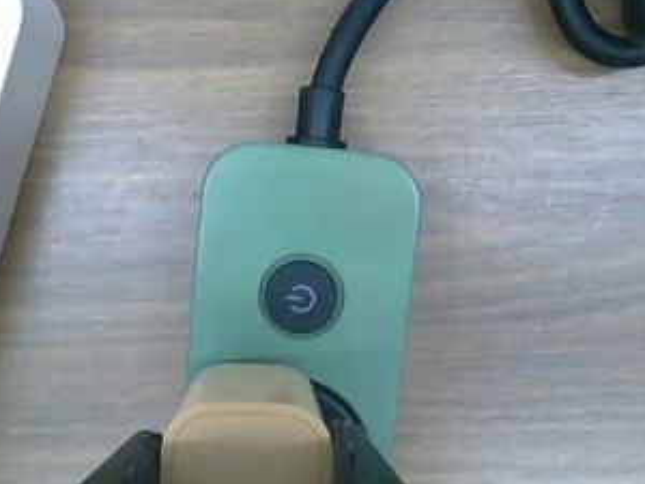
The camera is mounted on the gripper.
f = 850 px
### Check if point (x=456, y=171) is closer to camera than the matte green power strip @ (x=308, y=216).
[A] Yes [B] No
[B]

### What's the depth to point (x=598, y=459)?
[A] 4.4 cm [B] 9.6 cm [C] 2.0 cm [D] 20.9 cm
[D]

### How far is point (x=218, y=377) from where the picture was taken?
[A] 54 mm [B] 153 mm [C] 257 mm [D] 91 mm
[B]

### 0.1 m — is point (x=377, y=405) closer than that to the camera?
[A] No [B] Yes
[A]

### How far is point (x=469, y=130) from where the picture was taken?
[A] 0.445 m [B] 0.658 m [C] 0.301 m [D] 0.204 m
[D]

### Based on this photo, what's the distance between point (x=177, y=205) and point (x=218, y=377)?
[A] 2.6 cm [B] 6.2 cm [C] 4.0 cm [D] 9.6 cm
[B]

